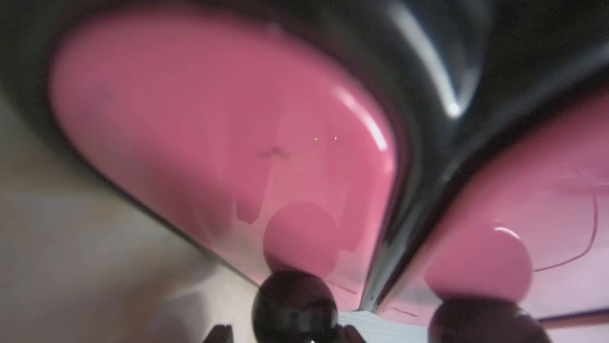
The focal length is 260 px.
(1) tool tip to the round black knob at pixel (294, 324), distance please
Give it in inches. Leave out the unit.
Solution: 0.8
